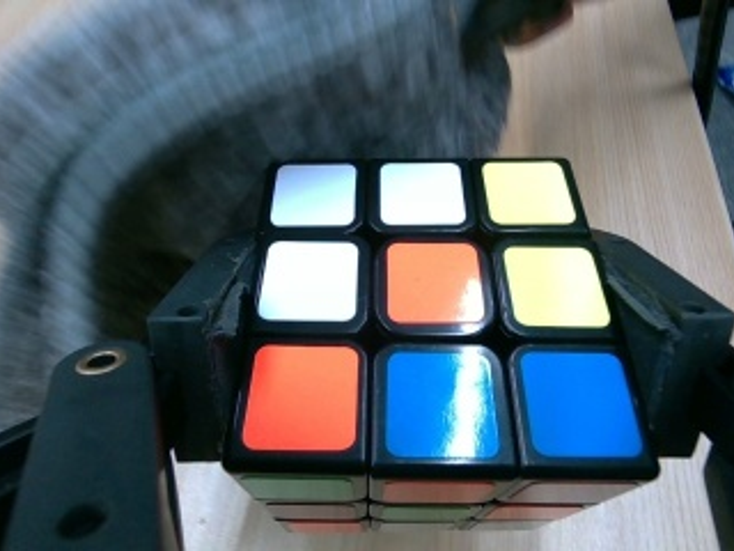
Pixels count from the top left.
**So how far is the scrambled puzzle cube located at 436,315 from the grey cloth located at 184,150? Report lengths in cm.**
6.2

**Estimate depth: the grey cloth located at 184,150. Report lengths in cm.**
10.2

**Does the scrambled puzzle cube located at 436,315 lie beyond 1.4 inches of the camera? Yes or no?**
yes

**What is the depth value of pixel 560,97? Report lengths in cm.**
27.2

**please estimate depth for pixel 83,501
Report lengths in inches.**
1.9

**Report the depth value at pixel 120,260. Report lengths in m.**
0.111

